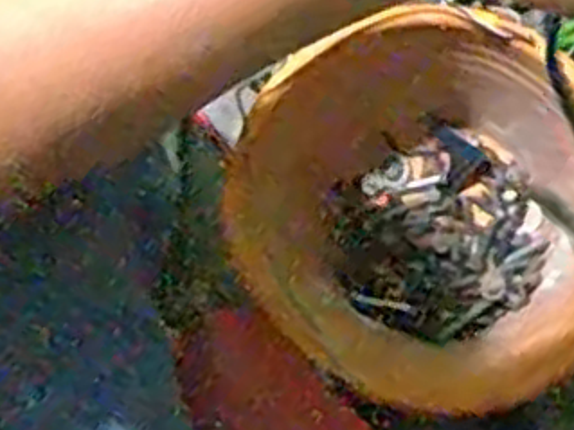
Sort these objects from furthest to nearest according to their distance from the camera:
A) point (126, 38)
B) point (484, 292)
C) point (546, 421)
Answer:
point (484, 292)
point (546, 421)
point (126, 38)

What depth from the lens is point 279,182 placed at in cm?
85.3

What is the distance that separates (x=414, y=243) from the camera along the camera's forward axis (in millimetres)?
836

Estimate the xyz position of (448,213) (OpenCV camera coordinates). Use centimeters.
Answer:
(12.2, -0.1, 84.8)

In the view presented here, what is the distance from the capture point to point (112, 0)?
0.33m

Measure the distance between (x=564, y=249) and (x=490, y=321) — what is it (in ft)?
0.25

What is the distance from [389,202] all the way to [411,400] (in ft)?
0.69

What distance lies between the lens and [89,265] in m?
0.48

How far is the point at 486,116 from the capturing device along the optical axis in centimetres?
84.8

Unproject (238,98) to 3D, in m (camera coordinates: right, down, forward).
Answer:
(-0.031, -0.074, 0.717)

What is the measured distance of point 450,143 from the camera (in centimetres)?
85.4

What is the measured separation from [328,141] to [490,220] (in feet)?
0.45

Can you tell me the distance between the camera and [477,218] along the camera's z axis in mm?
848

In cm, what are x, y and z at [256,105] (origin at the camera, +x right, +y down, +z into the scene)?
(-2.0, -7.1, 72.8)

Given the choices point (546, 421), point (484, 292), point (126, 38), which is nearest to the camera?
point (126, 38)

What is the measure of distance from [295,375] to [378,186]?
0.24 m

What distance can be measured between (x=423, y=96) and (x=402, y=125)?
0.090ft

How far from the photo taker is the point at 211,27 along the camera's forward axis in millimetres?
330

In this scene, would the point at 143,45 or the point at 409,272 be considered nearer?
the point at 143,45

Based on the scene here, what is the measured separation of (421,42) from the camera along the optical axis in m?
0.85

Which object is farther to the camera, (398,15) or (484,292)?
(484,292)

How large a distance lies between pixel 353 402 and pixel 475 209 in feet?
0.77

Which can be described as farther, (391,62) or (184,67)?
(391,62)
